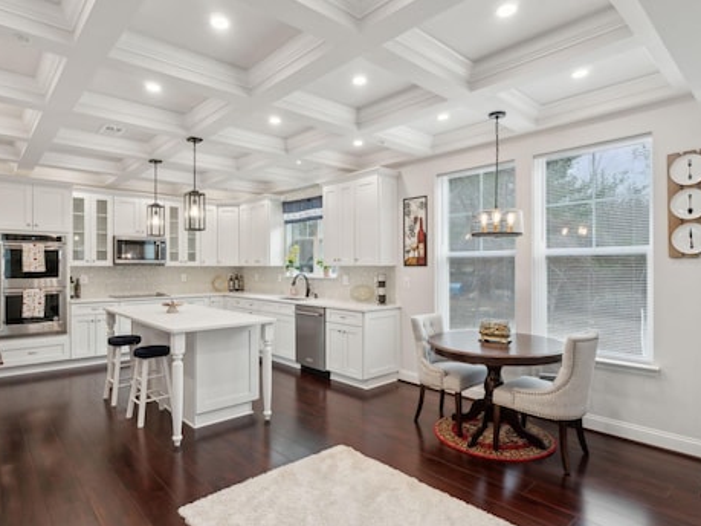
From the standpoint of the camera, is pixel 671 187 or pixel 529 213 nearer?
pixel 671 187

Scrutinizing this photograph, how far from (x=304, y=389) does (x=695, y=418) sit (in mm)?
3414

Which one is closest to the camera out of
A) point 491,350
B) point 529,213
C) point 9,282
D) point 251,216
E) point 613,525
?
point 613,525

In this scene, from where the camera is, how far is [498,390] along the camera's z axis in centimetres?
323

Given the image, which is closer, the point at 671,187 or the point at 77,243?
the point at 671,187

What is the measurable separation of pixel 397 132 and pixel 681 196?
2.42 metres

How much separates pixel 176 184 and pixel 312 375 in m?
3.81

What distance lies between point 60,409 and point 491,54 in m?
4.76

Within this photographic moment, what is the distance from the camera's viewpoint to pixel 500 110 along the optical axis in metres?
3.70

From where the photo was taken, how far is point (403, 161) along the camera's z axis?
5209 mm

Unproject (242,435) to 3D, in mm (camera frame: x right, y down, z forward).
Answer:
(-885, 1391, 3473)

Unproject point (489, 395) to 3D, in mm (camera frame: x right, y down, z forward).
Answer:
(1070, 1028, 3454)

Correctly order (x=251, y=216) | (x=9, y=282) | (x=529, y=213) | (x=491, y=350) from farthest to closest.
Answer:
(x=251, y=216)
(x=9, y=282)
(x=529, y=213)
(x=491, y=350)

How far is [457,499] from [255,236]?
5.38m

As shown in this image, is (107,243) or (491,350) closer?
(491,350)

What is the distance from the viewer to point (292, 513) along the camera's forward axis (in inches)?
93.0

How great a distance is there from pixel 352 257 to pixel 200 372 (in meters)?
2.47

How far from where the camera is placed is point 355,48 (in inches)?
99.7

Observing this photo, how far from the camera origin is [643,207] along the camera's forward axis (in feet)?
11.9

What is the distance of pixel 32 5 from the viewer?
2.28 meters

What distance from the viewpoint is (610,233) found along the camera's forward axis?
3815 millimetres

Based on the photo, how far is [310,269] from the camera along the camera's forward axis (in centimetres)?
663

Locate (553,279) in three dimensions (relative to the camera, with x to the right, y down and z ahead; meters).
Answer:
(1.87, 0.15, 4.15)
